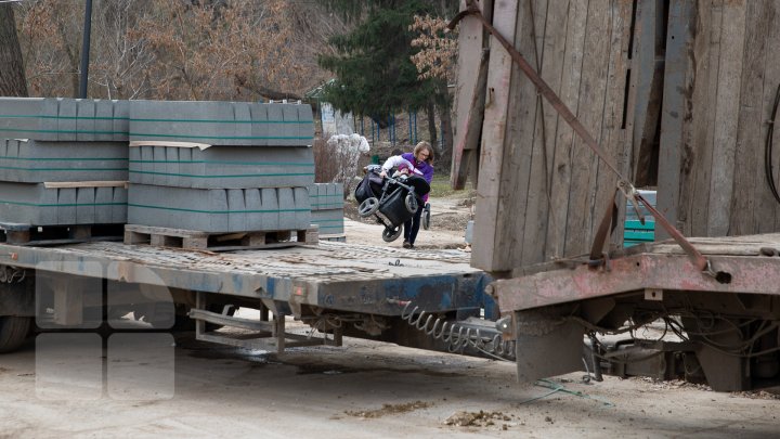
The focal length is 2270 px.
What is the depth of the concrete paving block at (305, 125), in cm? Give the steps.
Endpoints: (302, 104), (307, 141)
Physical size ≈ 30.9 cm
Size in the image = √((307 − 302)² + (141 − 104)²) = 37 px
Depth = focal length × physical size ÷ size in the image = 2270 × 30.9 ÷ 37 = 1895.8 cm
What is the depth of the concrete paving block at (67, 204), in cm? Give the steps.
Endpoints: (67, 188), (67, 224)
Physical size ≈ 29.9 cm
Size in the image = 224 − 188 = 36 px
Depth = focal length × physical size ÷ size in the image = 2270 × 29.9 ÷ 36 = 1885.4 cm
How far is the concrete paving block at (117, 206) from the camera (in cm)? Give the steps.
Endpoints: (119, 186), (118, 223)
Physical size ≈ 31.8 cm
Size in the image = √((119 − 118)² + (223 − 186)²) = 37 px
Depth = focal length × physical size ÷ size in the image = 2270 × 31.8 ÷ 37 = 1951.0 cm
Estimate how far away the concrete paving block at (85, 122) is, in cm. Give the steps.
Endpoints: (86, 99), (85, 140)
Physical size ≈ 34.8 cm
Size in the image = √((86 − 85)² + (140 − 99)²) = 41 px
Depth = focal length × physical size ÷ size in the image = 2270 × 34.8 ÷ 41 = 1926.7 cm
